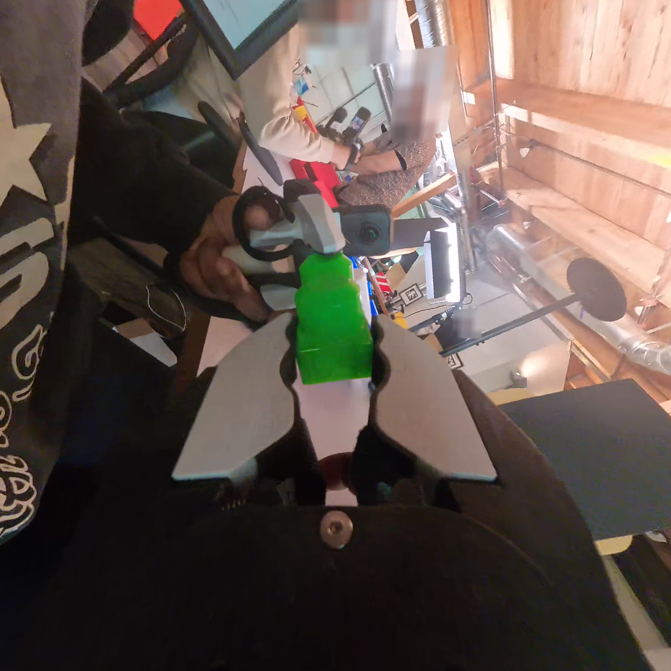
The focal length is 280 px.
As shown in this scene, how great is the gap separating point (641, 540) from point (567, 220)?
5.438 m

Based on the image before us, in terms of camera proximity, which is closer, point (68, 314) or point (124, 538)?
point (124, 538)

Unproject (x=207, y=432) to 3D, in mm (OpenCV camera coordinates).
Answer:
(-33, 25, 72)

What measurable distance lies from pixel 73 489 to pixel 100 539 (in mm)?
218

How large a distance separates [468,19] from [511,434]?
19.166 ft

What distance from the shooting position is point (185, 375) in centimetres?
24.8

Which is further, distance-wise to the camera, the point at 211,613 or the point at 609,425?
the point at 609,425

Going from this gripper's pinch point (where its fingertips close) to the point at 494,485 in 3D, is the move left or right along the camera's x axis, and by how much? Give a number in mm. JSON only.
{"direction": "right", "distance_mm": 35}

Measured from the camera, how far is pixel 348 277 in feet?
0.408

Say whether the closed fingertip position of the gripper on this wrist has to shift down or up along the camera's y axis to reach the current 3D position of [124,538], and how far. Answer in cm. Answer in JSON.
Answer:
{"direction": "down", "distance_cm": 4.6}

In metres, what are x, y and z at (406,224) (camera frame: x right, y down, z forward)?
(0.367, -0.572, 1.452)

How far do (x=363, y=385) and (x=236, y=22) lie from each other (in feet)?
2.210

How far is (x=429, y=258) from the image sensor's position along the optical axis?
1.002 m

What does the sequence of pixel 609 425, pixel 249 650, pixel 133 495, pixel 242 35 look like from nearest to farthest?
pixel 249 650 → pixel 133 495 → pixel 242 35 → pixel 609 425

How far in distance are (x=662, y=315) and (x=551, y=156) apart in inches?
94.24

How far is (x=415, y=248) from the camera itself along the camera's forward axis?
130.1cm

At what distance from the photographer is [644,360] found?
2.665m

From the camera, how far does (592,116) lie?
267.8cm

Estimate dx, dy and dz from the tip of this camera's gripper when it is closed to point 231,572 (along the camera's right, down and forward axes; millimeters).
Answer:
(-16, 46, -100)

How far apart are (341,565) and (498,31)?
5718 millimetres

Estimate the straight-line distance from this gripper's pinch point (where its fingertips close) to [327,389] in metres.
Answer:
0.361

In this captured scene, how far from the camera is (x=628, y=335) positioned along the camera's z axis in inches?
111.38

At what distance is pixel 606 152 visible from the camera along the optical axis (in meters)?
2.998

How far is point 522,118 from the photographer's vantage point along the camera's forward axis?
338.2 centimetres

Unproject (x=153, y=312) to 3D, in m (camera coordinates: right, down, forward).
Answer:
(-0.739, -0.095, 1.146)

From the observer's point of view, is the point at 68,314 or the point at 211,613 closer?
the point at 211,613

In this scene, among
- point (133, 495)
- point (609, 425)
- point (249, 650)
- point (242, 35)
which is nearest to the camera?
point (249, 650)
